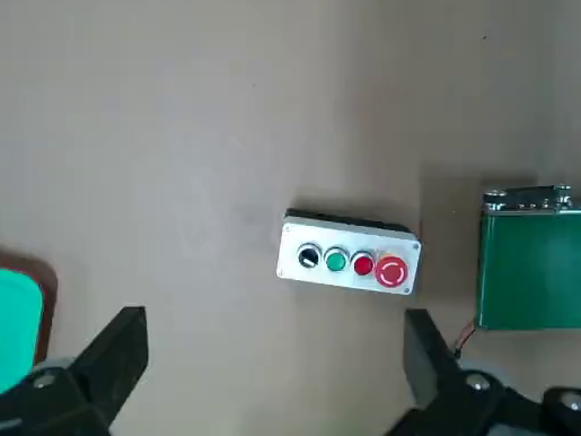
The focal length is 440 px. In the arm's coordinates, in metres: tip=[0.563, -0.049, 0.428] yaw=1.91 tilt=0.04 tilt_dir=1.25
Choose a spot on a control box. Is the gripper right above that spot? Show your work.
Control box: at (348, 260)
Where the gripper would land: (292, 163)
Gap right in the image: about 0.067 m
Gap up in the image: about -0.108 m
Image right, in the arm's axes = (cos(yaw), sin(yaw)) = (cos(1.91), sin(1.91)) = (-0.333, 0.943)
Image up, in the arm's axes = (-sin(yaw), cos(yaw)) = (-0.943, -0.333)
Move = gap right * image right + gap up * image up = 0.067 * (-0.333, 0.943) + (-0.108) * (-0.943, -0.333) = (0.080, 0.099) m
New position = tip + move = (0.563, -0.049) + (0.080, 0.099) = (0.643, 0.050) m
Length of the move = sqrt(0.080^2 + 0.099^2) = 0.127 m
Lined up (within 0.02 m)? 0.127 >= 0.02, so no
